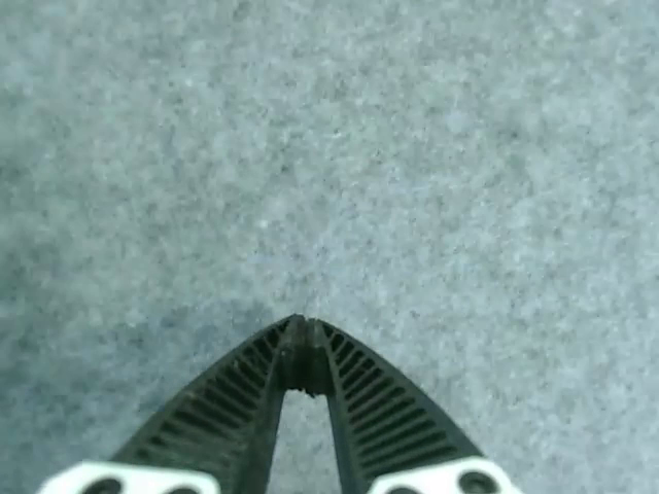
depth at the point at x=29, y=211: 0.14 m.
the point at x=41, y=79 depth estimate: 0.14 m.
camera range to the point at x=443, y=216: 0.15 m.
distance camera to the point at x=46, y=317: 0.13 m.
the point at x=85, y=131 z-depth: 0.14 m.
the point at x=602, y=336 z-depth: 0.15 m.
